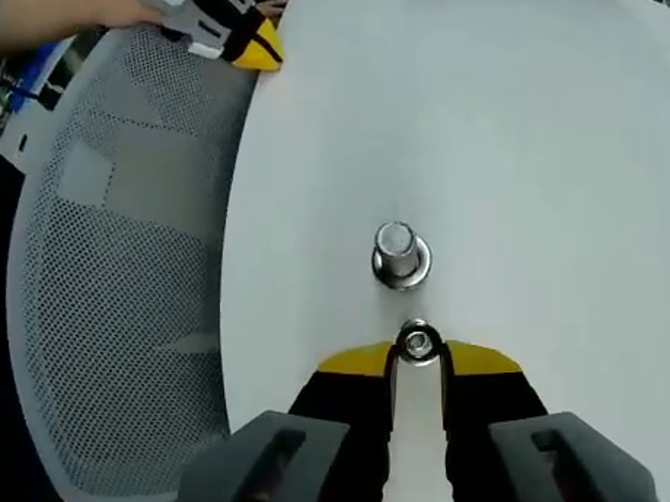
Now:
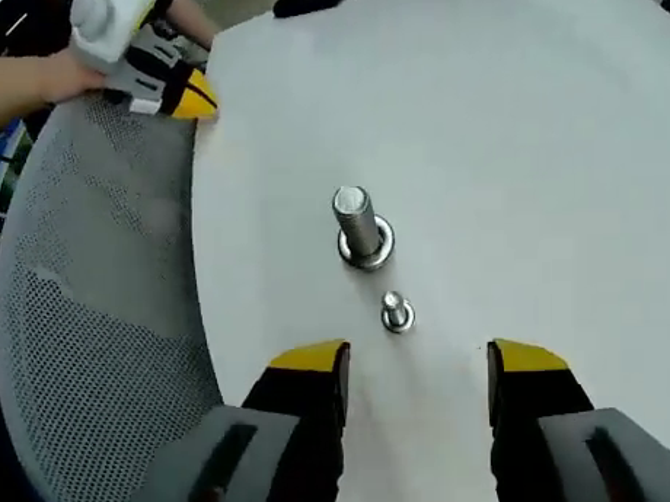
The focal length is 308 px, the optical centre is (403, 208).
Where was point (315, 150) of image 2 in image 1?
[377, 138]
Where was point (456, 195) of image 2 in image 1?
[507, 237]
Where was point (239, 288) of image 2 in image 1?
[264, 264]
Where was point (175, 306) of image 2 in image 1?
[197, 257]
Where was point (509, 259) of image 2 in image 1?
[532, 320]
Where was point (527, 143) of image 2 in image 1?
[596, 200]
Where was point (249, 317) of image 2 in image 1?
[267, 296]
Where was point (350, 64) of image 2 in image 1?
[439, 47]
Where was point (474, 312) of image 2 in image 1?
hidden
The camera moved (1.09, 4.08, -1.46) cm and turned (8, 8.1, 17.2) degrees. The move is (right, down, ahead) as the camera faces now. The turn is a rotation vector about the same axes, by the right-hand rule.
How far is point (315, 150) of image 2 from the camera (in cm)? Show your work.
In image 1: (377, 138)
Lens distortion: small
Corrected for the turn = (377, 138) rotated by (-8, -8.1, -17.2) degrees = (320, 198)
Disparity in y = 198 - 150 = 48 px
Pixels from centre = 198 - 208 = -10 px
Depth = (focal length * move down - pixels from centre * move ahead) / disparity = (308 * 4.08 - (-10) * (-1.46)) / 48 = (1256.64 - 14.6) / 48 = 1242.04 / 48 = 25.9 cm
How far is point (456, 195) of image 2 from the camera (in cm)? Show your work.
In image 1: (507, 237)
Lens distortion: small
Corrected for the turn = (507, 237) rotated by (-8, -8.1, -17.2) degrees = (472, 253)
Disparity in y = 253 - 195 = 58 px
Pixels from centre = 253 - 208 = 45 px
Depth = (focal length * move down - pixels from centre * move ahead) / disparity = (308 * 4.08 - 45 * (-1.46)) / 58 = (1256.64 - (-65.7)) / 58 = 1322.34 / 58 = 22.8 cm
